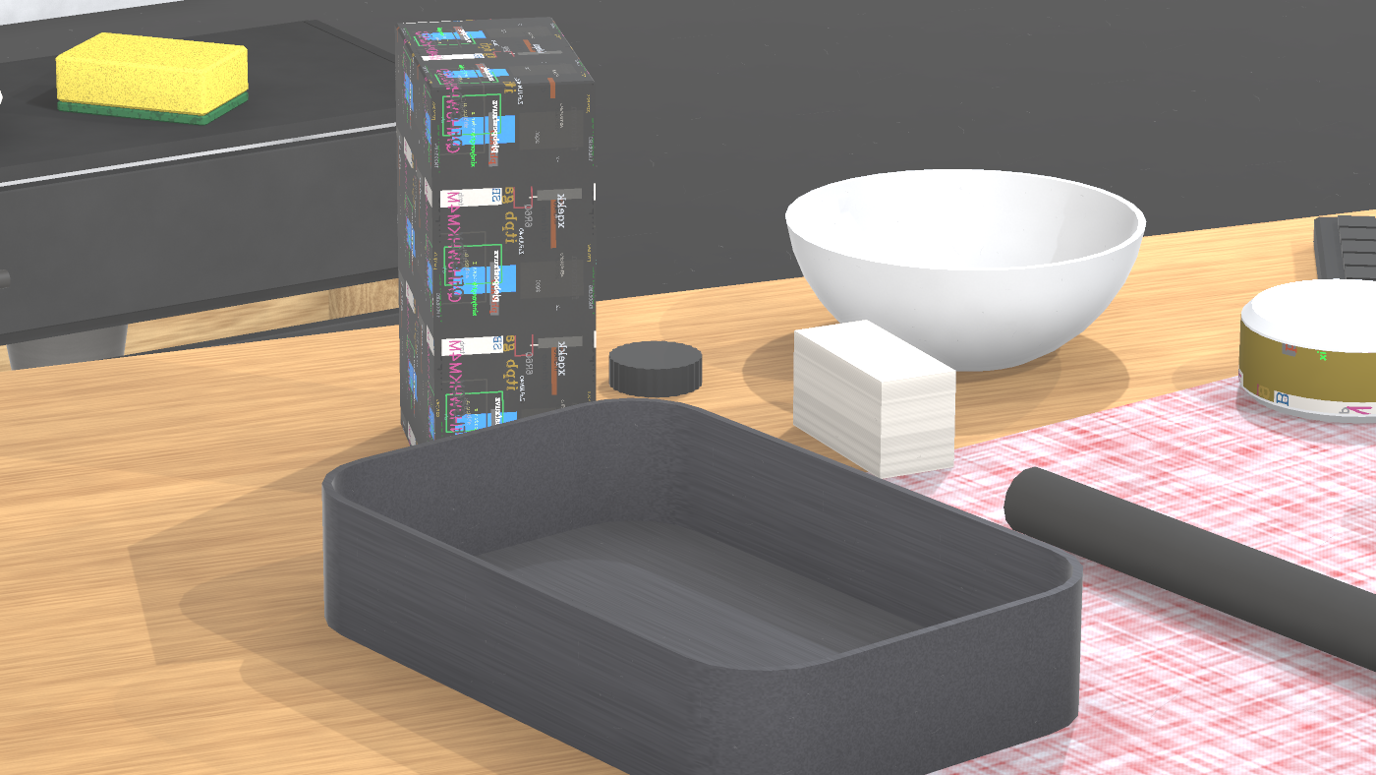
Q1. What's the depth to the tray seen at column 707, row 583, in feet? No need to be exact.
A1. 6 feet

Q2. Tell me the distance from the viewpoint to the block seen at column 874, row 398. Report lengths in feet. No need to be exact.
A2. 6 feet

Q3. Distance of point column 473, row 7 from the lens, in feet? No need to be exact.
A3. 18 feet

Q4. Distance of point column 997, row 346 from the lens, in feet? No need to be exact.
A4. 7 feet

